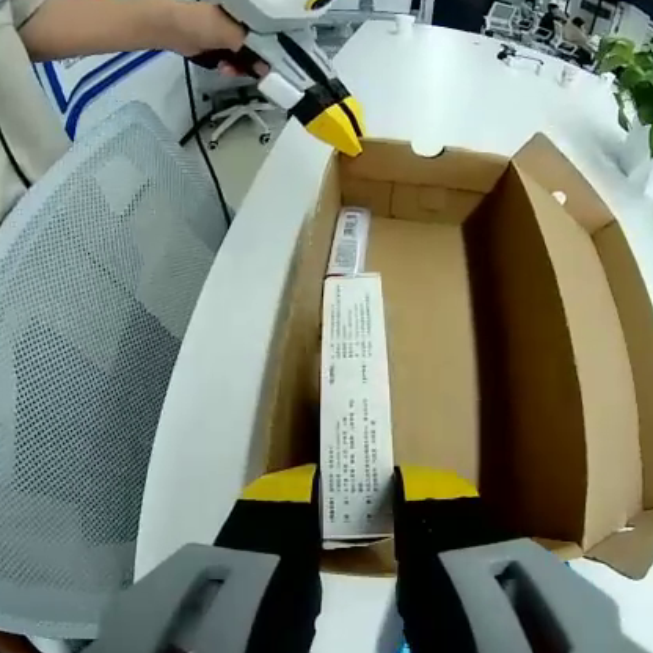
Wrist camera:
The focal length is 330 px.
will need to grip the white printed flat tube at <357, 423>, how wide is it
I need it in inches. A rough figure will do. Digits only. 1
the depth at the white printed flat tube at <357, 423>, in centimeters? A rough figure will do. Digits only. 12
